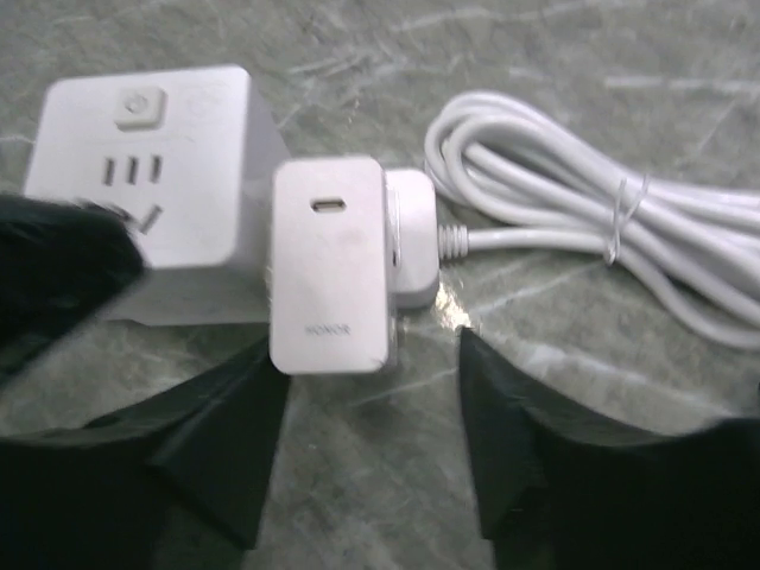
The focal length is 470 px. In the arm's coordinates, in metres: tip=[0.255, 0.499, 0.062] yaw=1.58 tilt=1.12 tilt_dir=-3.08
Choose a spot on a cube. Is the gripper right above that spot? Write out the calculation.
Cube: pixel (147, 177)
Going straight down, the gripper lands at: (372, 340)
Offset right in the image ≈ -0.052 m
Offset up in the image ≈ 0.036 m
Image right, in the arm's axes = (cos(yaw), sin(yaw)) = (cos(1.58), sin(1.58)) = (-0.009, 1.000)
Image up, in the arm's axes = (-sin(yaw), cos(yaw)) = (-1.000, -0.009)
Move = offset right × image right + offset up × image up = -0.052 × (-0.009, 1.000) + 0.036 × (-1.000, -0.009) = (-0.036, -0.052) m
Goal = tip + move = (0.255, 0.499) + (-0.036, -0.052) = (0.219, 0.447) m
Length of the move = √((-0.036)² + (-0.052)²) = 0.063 m
Lined up (within 0.02 m)? 0.063 ≥ 0.02, so no
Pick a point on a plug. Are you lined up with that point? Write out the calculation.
Plug: pixel (329, 267)
Going straight down, the gripper lands at: (372, 340)
Offset right in the image ≈ -0.005 m
Offset up in the image ≈ 0.013 m
Image right, in the arm's axes = (cos(yaw), sin(yaw)) = (cos(1.58), sin(1.58)) = (-0.009, 1.000)
Image up, in the arm's axes = (-sin(yaw), cos(yaw)) = (-1.000, -0.009)
Move = offset right × image right + offset up × image up = -0.005 × (-0.009, 1.000) + 0.013 × (-1.000, -0.009) = (-0.013, -0.005) m
Goal = tip + move = (0.255, 0.499) + (-0.013, -0.005) = (0.242, 0.494) m
Length of the move = √((-0.013)² + (-0.005)²) = 0.014 m
Lined up (within 0.02 m)? 0.014 < 0.02, so yes
